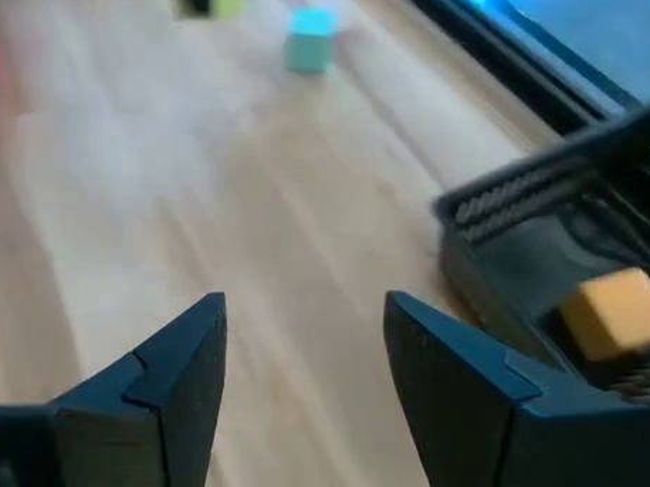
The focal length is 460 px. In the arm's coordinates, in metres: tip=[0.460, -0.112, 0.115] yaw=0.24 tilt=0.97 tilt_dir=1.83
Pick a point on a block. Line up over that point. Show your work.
Block: at (619, 315)
Going straight down, the gripper lands at: (297, 426)
Offset right in the picture ≈ 0.148 m
Offset up in the picture ≈ 0.042 m
Picture right, in the arm's axes = (cos(yaw), sin(yaw)) = (cos(0.24), sin(0.24)) = (0.971, 0.238)
Picture up, in the arm's axes = (-sin(yaw), cos(yaw)) = (-0.238, 0.971)
Move = offset right · picture right + offset up · picture up = 0.148 · (0.971, 0.238) + 0.042 · (-0.238, 0.971) = (0.134, 0.076) m
Goal = tip + move = (0.460, -0.112) + (0.134, 0.076) = (0.594, -0.036) m
Distance to move = √(0.134² + 0.076²) = 0.154 m
Lined up already (within 0.02 m)? 0.154 ≥ 0.02, so no
